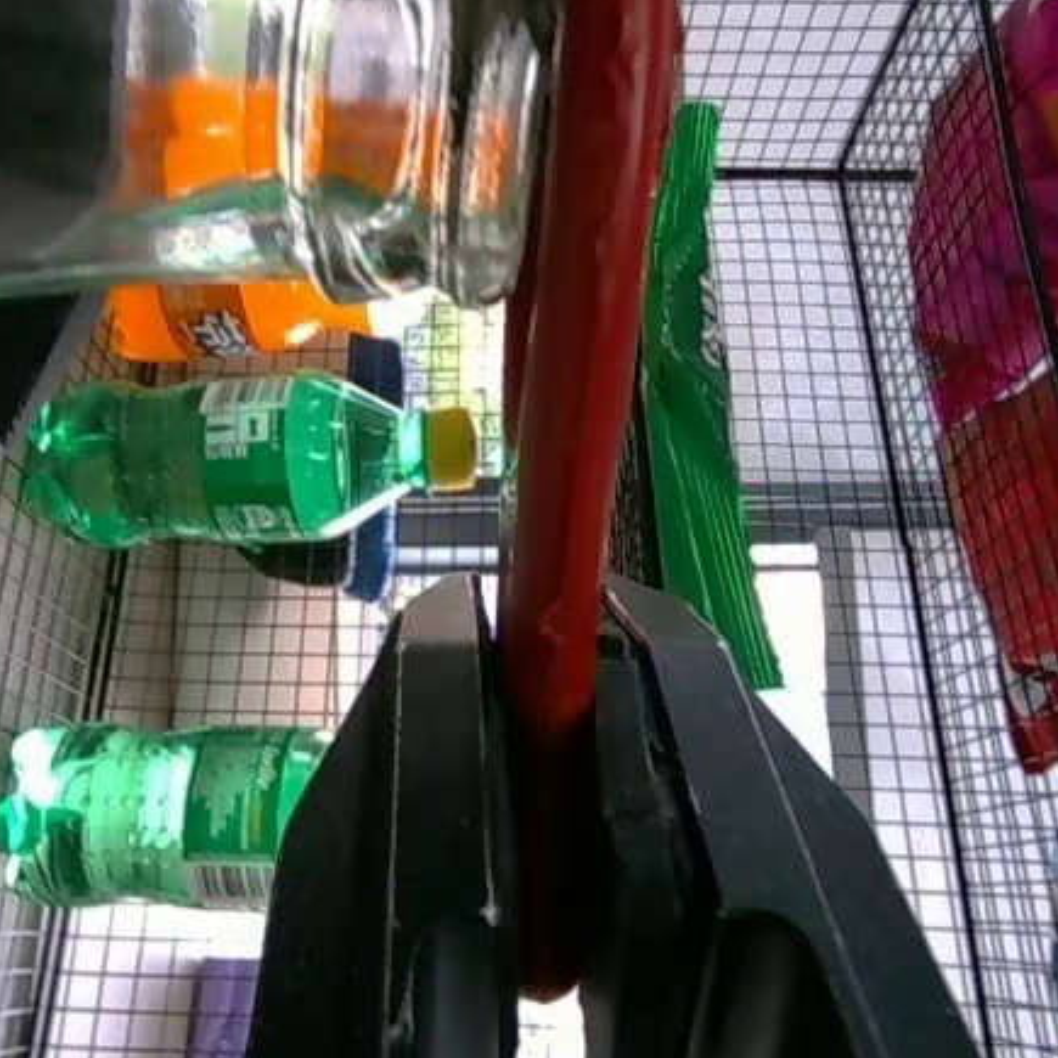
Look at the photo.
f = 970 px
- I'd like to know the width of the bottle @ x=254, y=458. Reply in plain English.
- The bottle @ x=254, y=458: about 52 millimetres.
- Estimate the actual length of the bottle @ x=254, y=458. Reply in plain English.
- My estimate is 143 millimetres.
